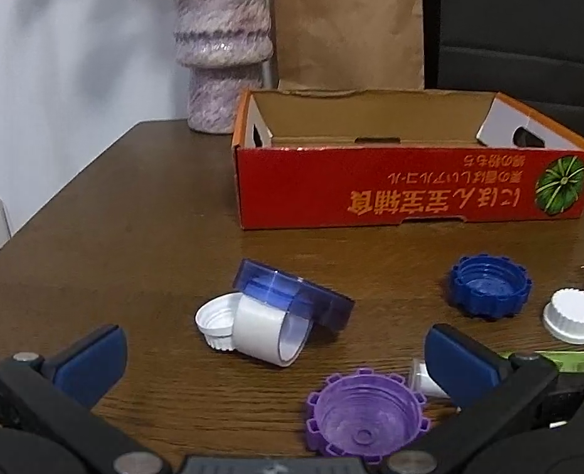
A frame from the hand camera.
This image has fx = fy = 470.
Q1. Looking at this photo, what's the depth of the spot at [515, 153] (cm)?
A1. Somewhere near 35.3 cm.

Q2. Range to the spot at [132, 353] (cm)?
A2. 25.2 cm or so.

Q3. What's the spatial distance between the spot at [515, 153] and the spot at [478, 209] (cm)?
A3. Roughly 5.8 cm.

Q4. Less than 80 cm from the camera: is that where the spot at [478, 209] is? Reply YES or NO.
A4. YES.

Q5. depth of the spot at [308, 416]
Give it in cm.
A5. 19.6 cm or so.

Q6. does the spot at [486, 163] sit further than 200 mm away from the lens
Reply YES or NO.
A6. YES.

